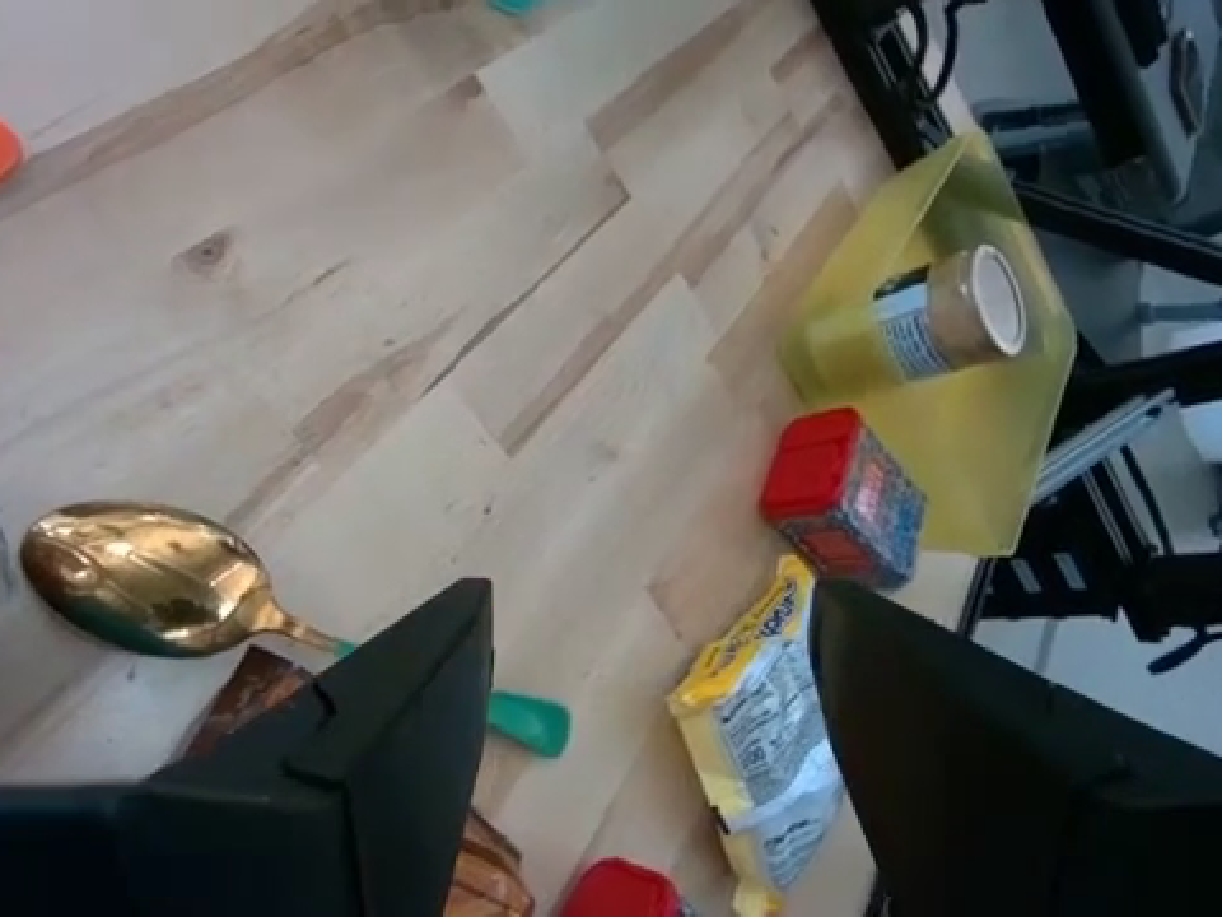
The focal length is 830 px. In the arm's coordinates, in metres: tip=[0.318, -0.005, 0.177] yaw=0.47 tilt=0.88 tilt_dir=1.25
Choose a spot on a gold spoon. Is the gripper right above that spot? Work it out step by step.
Gold spoon: at (146, 584)
Where the gripper would land: (232, 636)
Error right in the image ≈ -0.025 m
Error up in the image ≈ 0.014 m
Image right, in the arm's axes = (cos(yaw), sin(yaw)) = (cos(0.47), sin(0.47)) = (0.892, 0.453)
Image up, in the arm's axes = (-sin(yaw), cos(yaw)) = (-0.453, 0.892)
Move = error right × image right + error up × image up = -0.025 × (0.892, 0.453) + 0.014 × (-0.453, 0.892) = (-0.029, 0.001) m
Goal = tip + move = (0.318, -0.005) + (-0.029, 0.001) = (0.289, -0.004) m
Length of the move = √((-0.029)² + 0.001²) = 0.029 m
Lined up (within 0.02 m)? 0.029 ≥ 0.02, so no
